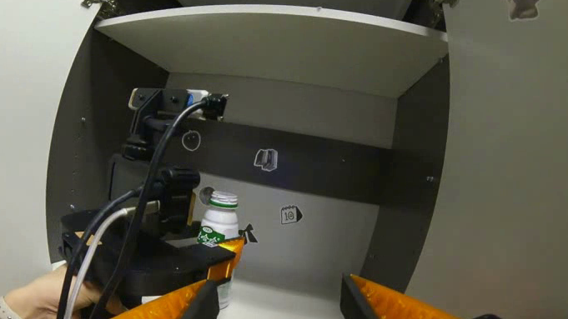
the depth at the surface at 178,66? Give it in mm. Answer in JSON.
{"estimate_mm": 471}
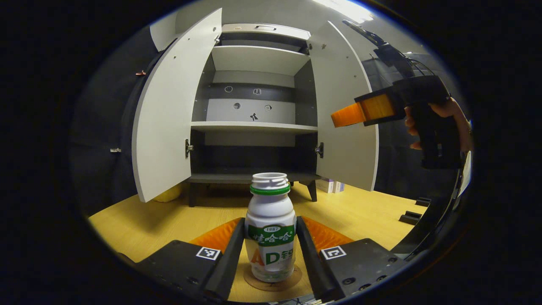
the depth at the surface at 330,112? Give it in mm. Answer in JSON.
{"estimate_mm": 414}
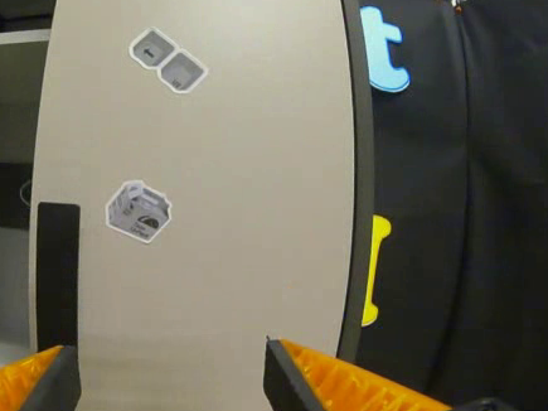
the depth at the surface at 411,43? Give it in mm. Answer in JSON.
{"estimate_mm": 1088}
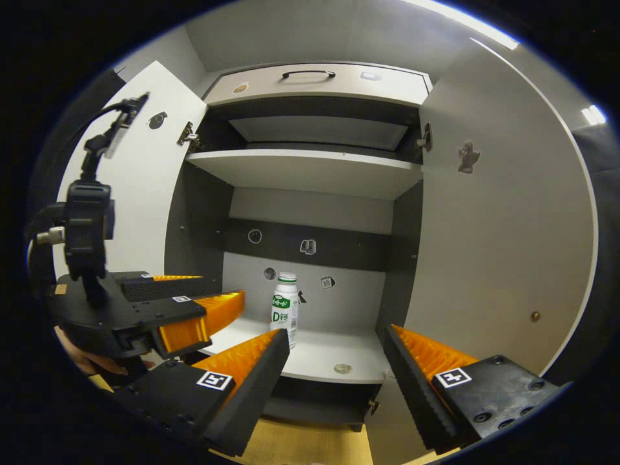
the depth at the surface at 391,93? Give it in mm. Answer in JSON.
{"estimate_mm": 297}
